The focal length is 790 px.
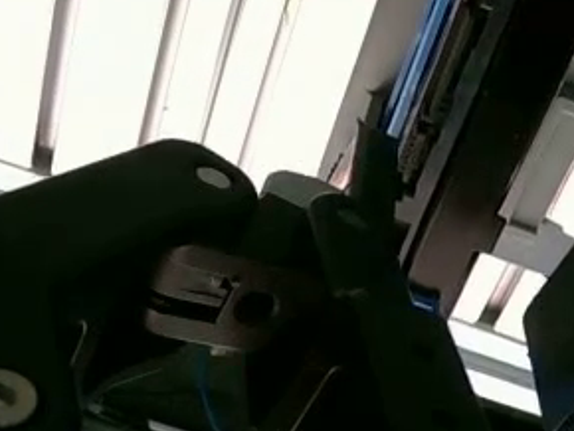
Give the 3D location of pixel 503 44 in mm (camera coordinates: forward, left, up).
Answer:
(135, -38, 30)

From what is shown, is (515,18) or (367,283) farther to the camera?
(515,18)

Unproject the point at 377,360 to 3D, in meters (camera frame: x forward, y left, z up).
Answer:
(0.083, -0.010, -0.016)

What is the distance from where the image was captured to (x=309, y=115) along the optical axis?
31.1cm

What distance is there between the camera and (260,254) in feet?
0.362

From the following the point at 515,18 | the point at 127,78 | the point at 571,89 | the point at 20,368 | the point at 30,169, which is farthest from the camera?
the point at 30,169

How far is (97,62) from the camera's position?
31.8 centimetres

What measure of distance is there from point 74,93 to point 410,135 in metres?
0.208

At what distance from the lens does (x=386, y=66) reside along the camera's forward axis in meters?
0.292

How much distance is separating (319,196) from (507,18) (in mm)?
46

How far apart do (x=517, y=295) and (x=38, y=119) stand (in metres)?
0.210

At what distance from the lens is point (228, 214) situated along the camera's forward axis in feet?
0.354

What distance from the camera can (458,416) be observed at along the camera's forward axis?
0.259ft

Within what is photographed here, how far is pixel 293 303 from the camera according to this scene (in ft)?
0.353

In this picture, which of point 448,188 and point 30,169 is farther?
point 30,169

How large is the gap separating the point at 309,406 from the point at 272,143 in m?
0.231

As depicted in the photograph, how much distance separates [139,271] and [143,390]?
1339 millimetres

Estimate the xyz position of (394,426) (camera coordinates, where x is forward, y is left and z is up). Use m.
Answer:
(0.075, -0.010, -0.021)

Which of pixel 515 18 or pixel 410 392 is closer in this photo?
pixel 410 392

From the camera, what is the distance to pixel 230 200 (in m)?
0.108

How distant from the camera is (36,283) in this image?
8.3 cm

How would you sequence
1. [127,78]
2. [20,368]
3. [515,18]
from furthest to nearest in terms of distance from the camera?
[127,78]
[515,18]
[20,368]
